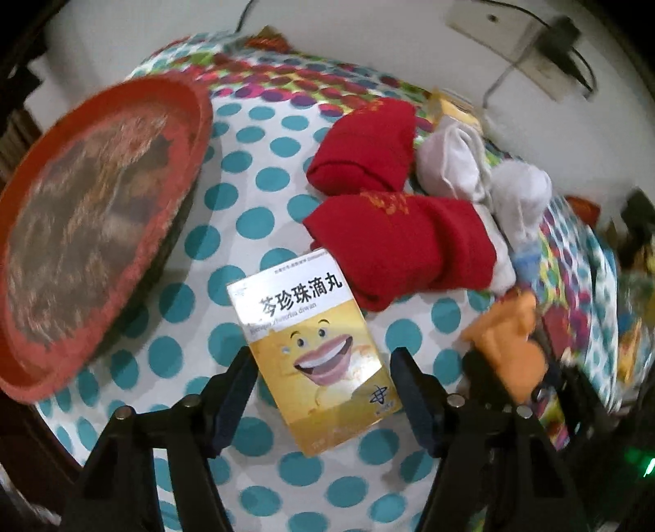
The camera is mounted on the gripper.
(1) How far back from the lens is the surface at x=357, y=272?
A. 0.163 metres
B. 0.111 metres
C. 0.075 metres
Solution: B
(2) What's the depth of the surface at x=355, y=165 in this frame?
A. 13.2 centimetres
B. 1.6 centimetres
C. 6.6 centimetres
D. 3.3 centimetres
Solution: A
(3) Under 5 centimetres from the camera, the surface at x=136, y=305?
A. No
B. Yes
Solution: A
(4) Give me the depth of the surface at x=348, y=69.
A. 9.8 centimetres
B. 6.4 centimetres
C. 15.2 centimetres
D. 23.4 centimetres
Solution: D
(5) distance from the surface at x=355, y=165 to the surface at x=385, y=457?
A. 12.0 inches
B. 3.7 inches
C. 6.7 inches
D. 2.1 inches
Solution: C
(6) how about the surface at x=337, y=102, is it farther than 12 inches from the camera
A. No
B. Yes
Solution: A
